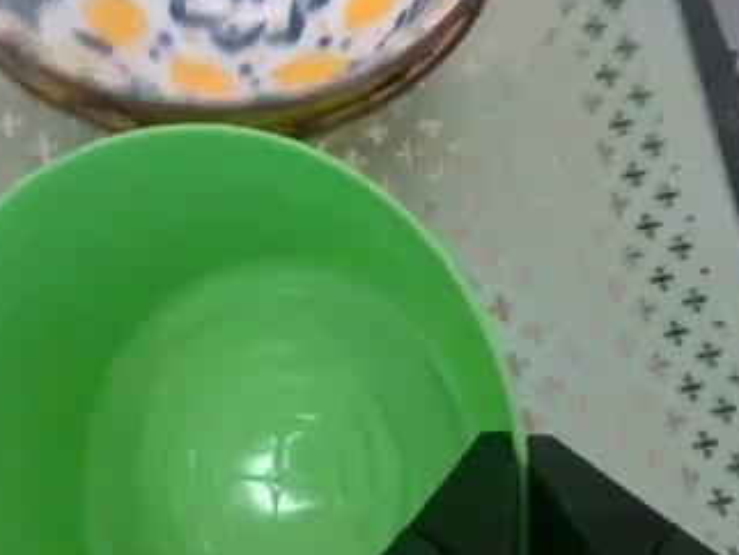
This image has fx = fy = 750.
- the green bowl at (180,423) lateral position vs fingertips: Left 2.6 in.
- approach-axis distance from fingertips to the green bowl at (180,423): 1.6 in.
